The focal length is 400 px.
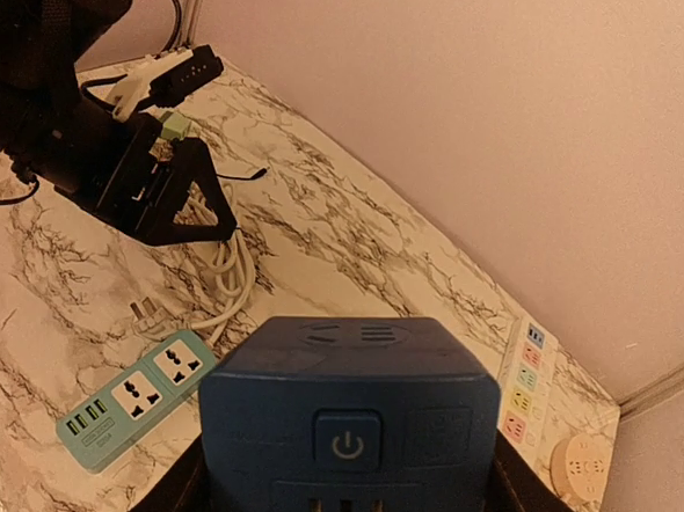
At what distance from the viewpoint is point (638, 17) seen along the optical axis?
35.0cm

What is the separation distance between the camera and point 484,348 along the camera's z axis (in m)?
0.527

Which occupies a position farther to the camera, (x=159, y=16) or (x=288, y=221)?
(x=159, y=16)

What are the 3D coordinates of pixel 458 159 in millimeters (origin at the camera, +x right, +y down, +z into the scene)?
(182, -149, 593)

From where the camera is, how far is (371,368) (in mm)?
74

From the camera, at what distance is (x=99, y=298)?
0.357m

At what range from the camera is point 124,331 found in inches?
13.75

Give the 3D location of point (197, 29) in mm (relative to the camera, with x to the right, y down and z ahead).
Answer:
(-325, -511, 764)

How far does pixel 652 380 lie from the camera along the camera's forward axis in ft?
1.752

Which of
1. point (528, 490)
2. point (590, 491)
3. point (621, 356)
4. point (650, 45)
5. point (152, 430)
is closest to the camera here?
point (528, 490)

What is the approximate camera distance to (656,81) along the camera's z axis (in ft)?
1.225

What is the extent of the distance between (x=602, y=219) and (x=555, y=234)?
0.078 meters

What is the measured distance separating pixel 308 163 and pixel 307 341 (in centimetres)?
56.1

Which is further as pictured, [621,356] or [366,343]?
[621,356]

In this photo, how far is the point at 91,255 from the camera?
1.246ft

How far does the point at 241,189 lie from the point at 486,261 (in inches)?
16.02

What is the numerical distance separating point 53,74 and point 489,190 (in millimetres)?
576
